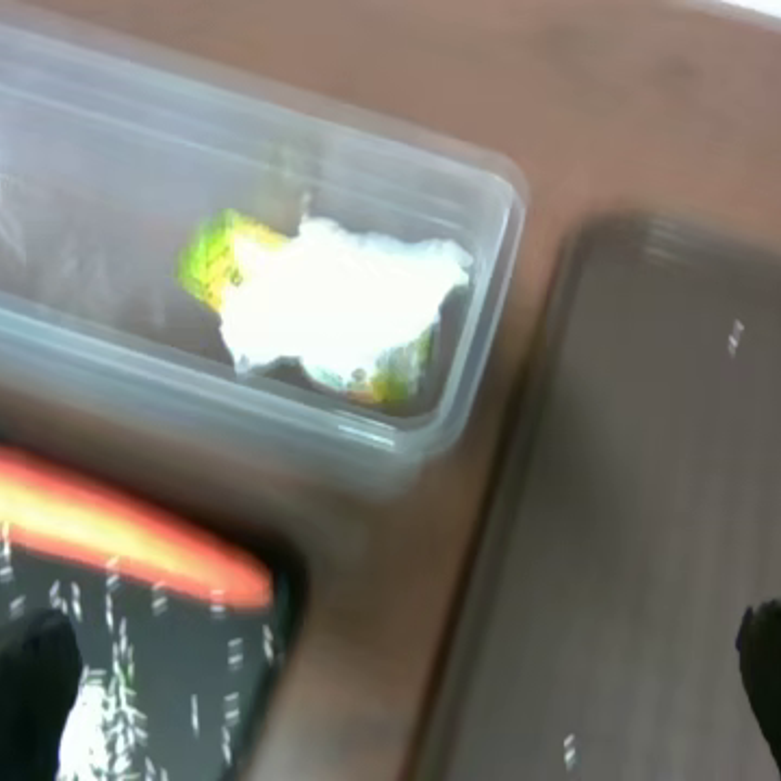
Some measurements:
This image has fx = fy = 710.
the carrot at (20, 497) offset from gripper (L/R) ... Left: 15.8 cm
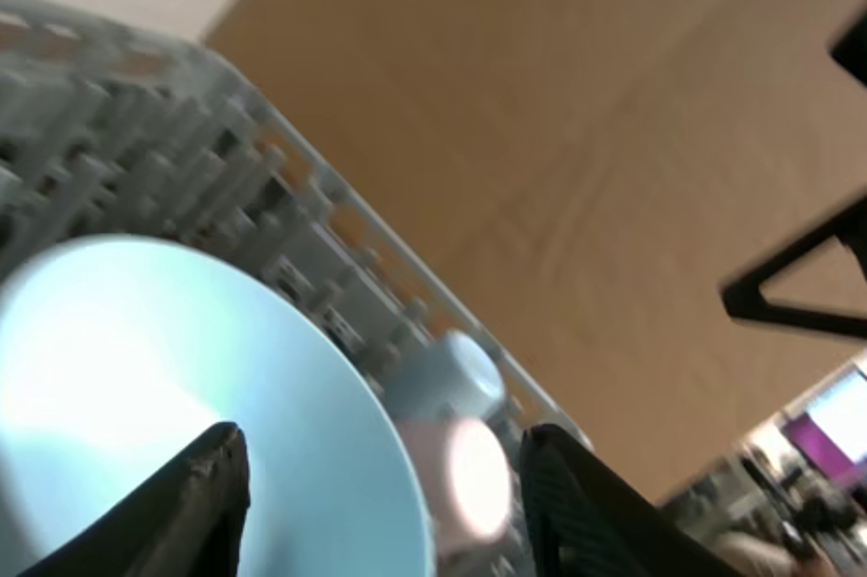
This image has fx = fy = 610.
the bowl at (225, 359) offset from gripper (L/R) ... Left: 5.0 cm
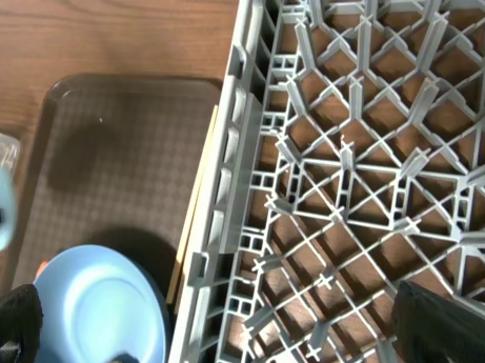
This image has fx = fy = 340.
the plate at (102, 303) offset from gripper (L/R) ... Left: 14.8 cm
